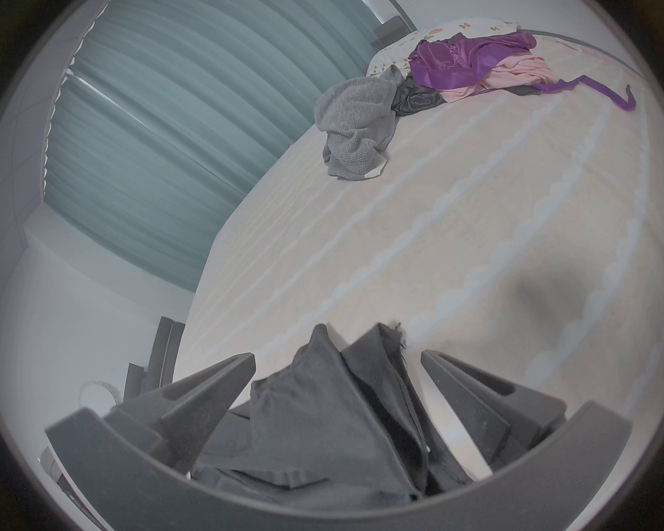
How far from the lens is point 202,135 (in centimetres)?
97.3

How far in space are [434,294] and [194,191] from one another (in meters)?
1.81

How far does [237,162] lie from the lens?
1189 mm

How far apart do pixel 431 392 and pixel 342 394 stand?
7.6 centimetres

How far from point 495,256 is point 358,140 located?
0.739 feet

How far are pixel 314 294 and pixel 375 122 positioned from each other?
30.3cm

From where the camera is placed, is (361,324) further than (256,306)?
No

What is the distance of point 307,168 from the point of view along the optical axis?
47.8cm

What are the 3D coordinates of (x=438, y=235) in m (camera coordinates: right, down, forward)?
(0.097, -0.027, 0.151)

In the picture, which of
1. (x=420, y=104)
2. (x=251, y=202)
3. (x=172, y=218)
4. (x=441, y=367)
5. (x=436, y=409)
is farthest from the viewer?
(x=172, y=218)

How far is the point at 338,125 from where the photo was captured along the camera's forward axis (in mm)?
241

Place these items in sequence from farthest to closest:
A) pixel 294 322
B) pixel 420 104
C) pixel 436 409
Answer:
pixel 420 104, pixel 294 322, pixel 436 409

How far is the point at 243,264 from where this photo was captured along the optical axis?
46.0 cm

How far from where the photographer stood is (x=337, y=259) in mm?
225

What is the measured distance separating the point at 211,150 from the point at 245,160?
27.8 cm

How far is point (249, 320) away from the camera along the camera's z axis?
0.31 meters

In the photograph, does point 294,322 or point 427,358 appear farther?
point 294,322

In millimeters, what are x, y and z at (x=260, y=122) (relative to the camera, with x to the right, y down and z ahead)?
(-510, -1008, 1032)

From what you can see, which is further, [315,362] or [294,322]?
[294,322]

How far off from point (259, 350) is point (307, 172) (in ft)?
1.42

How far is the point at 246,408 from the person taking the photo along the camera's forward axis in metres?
0.21

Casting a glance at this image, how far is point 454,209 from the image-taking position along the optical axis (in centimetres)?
14.9

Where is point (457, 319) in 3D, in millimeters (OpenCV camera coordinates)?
(92, 40, 113)
